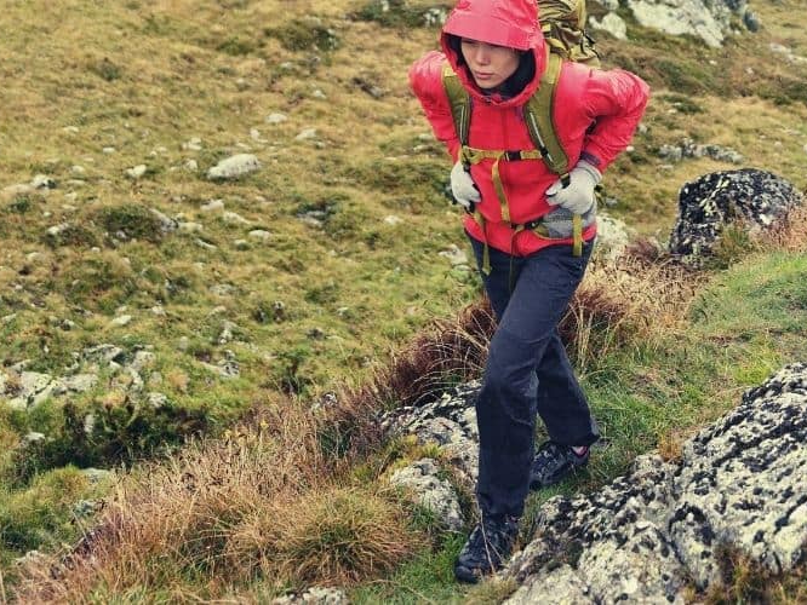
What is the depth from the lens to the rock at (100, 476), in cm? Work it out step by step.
Edge pixels: (82, 473), (115, 477)
True span parallel to the image plane ≈ 30.2 cm
Span in the image = √((115 − 82)² + (477 − 473)²) = 33 px
Focal length ≈ 770 px
Depth = focal length × true span / span in the image = 770 × 30.2 / 33 = 704.7 cm
